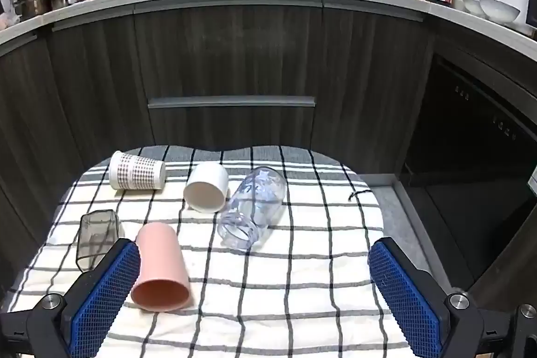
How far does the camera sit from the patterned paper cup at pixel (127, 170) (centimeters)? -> 46.9
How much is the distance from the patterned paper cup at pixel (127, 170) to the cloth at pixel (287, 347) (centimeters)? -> 37.9
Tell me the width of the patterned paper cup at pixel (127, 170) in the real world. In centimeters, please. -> 6.0
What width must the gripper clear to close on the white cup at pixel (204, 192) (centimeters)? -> 6.3
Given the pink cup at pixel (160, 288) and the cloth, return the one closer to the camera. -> cloth
